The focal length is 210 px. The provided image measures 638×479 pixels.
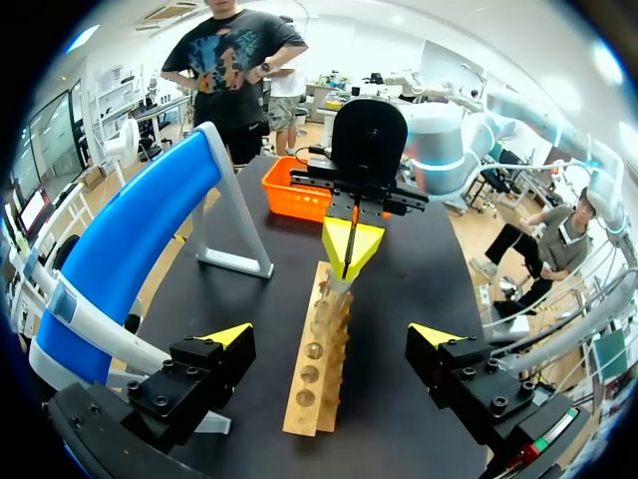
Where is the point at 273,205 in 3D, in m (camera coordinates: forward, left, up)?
(0.476, 0.128, 0.104)

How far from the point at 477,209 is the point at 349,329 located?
2778mm

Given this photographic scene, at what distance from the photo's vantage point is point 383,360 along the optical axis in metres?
0.31

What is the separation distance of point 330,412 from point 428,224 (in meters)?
0.54

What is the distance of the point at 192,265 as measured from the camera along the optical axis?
367 millimetres

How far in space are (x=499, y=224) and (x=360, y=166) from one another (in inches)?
122.95

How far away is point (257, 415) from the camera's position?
0.23 meters

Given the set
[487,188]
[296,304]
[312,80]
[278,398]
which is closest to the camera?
[278,398]

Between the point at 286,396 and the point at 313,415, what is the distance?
0.09 meters

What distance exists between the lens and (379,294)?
0.40 metres

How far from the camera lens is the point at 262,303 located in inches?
13.71

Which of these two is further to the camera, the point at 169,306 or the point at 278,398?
the point at 169,306

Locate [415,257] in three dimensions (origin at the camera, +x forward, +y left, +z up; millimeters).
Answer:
(476, -206, -20)

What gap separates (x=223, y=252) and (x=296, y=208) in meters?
0.19

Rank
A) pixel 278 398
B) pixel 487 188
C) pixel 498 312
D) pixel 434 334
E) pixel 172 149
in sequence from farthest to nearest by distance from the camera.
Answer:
1. pixel 487 188
2. pixel 498 312
3. pixel 278 398
4. pixel 172 149
5. pixel 434 334

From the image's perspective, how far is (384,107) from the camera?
0.471 feet

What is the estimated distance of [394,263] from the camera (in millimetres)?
453

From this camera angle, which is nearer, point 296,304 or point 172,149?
point 172,149

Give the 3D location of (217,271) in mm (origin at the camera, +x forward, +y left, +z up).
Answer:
(371, 216, -43)

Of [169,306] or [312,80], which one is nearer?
[169,306]

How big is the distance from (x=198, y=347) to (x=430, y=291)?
448mm

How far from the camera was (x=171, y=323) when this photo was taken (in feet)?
0.93

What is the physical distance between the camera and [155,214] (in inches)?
5.41
